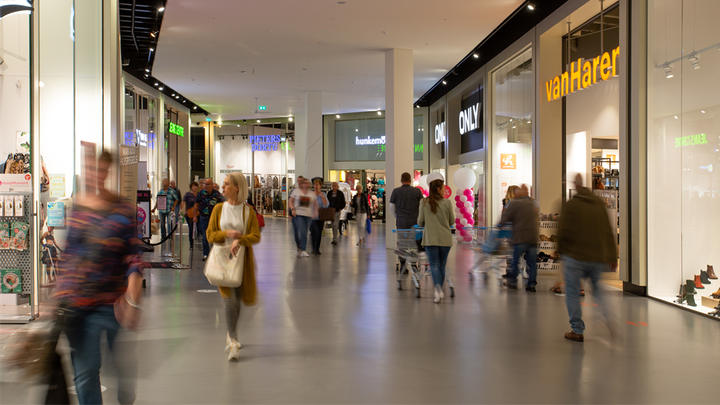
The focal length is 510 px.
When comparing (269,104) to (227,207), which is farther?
(269,104)

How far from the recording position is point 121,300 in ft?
8.26

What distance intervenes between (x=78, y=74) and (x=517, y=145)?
30.7 ft

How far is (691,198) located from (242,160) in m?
25.4

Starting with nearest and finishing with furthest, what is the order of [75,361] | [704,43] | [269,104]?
1. [75,361]
2. [704,43]
3. [269,104]

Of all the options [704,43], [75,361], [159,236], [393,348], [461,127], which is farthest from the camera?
[461,127]

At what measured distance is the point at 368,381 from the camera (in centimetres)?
362

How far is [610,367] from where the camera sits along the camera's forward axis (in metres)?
3.94

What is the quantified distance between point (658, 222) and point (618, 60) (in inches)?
115

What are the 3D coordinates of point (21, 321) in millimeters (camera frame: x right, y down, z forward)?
(-3512, 1238, 5273)

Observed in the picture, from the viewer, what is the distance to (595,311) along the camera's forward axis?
5848mm

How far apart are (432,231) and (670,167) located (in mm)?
3191

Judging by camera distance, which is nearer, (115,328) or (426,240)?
(115,328)

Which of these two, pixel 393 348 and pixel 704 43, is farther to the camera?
pixel 704 43

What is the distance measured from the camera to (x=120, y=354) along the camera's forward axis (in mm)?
2621

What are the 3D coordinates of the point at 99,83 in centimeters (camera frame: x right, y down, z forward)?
(-346, -158, 673)

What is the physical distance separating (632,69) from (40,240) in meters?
8.02

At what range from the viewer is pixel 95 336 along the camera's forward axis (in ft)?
7.88

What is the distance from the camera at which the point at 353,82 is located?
17469 millimetres

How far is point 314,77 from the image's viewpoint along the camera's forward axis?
16.7 metres

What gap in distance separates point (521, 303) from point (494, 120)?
28.0ft

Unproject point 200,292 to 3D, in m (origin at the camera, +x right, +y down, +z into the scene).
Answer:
(-2.15, 1.21, 6.82)

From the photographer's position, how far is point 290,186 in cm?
2741
